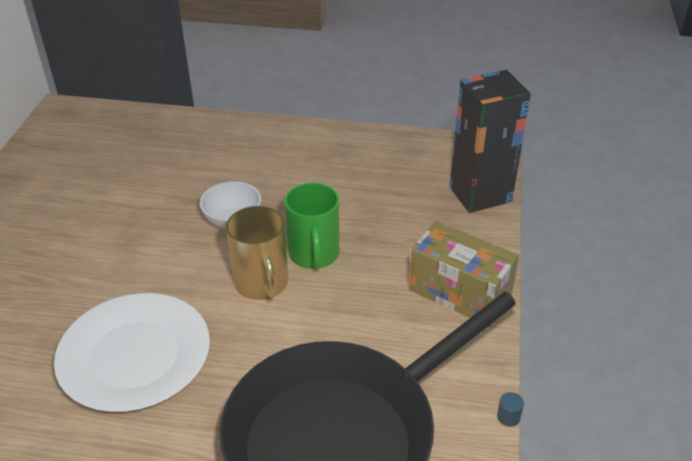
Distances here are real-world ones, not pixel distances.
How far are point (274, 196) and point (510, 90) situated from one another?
399 millimetres

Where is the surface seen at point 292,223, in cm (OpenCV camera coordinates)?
(-7.4, -0.9, 111.0)

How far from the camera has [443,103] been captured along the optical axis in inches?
125.47

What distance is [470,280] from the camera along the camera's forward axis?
1.04 meters

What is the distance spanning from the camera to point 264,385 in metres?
0.97

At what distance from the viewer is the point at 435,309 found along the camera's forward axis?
3.588 feet

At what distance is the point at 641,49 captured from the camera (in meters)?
3.50

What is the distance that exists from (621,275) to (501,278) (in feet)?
5.18

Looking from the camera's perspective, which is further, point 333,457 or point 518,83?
point 518,83

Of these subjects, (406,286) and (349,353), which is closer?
(349,353)

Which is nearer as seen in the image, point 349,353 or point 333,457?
point 333,457

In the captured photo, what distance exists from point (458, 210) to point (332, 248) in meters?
0.23

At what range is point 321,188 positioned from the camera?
1.14 m

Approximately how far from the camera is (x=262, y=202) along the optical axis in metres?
1.26

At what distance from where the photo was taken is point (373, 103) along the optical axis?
318.9 centimetres

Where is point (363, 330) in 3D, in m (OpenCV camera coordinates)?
(0.023, 0.132, 1.066)

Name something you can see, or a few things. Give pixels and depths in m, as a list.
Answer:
- plate (131, 352): 1.035 m
- bowl (228, 201): 1.249 m

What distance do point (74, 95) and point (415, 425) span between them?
195.9cm
